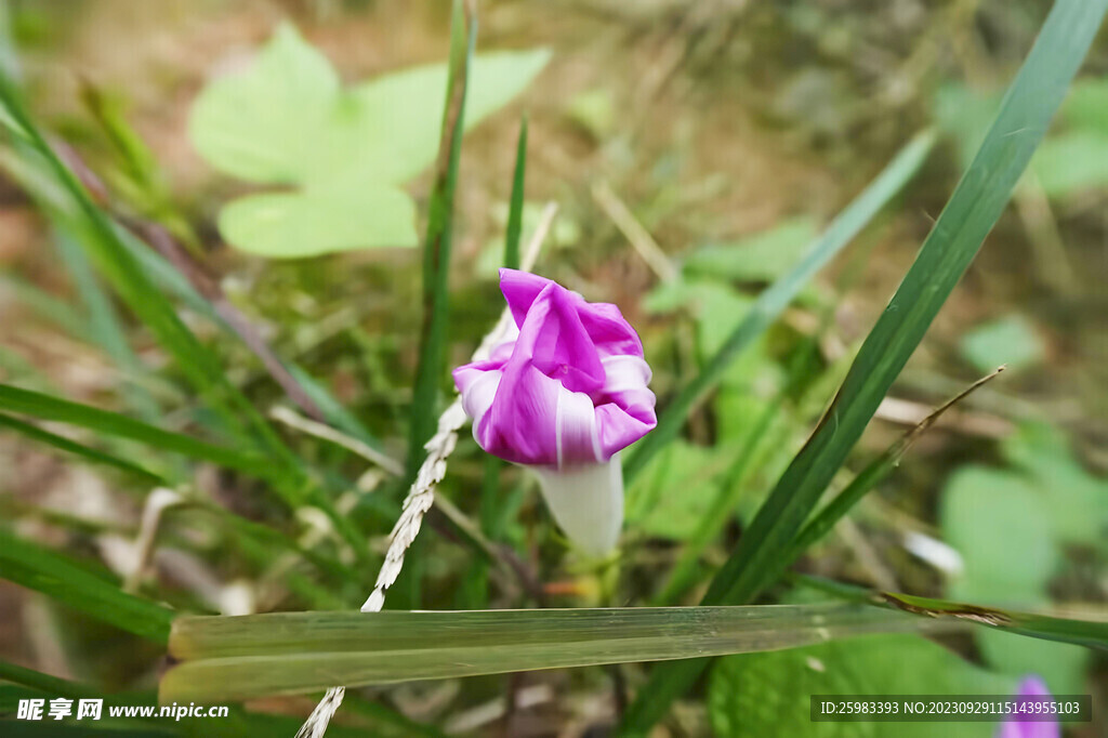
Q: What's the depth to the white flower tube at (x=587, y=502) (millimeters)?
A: 143 mm.
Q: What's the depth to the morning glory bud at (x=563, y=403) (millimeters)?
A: 118 mm.
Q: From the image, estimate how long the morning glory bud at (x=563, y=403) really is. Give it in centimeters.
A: 4.3 cm.
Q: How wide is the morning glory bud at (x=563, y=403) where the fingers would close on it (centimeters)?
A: 2.7 cm.
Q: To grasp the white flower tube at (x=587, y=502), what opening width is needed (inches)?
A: 0.5 in.
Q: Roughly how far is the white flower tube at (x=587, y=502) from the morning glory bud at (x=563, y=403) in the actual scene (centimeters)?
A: 3.2 cm.
